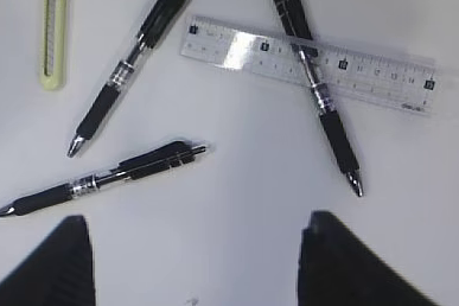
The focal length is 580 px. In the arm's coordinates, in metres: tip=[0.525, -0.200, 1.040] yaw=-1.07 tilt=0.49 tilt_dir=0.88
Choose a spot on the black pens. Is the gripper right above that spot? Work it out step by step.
Black pens: at (131, 59)
Spot straight below the gripper: (261, 158)
Gap right in the picture ≈ -0.086 m
Gap up in the picture ≈ 0.065 m
Picture right, in the arm's axes = (cos(yaw), sin(yaw)) = (cos(-1.07), sin(-1.07)) = (0.480, -0.877)
Picture up, in the arm's axes = (-sin(yaw), cos(yaw)) = (0.877, 0.480)
Move = gap right * picture right + gap up * picture up = -0.086 * (0.480, -0.877) + 0.065 * (0.877, 0.480) = (0.016, 0.107) m
Goal = tip + move = (0.525, -0.200) + (0.016, 0.107) = (0.541, -0.093) m
Length of the move = sqrt(0.016^2 + 0.107^2) = 0.108 m
Lined up (within 0.02 m)? 0.108 >= 0.02, so no
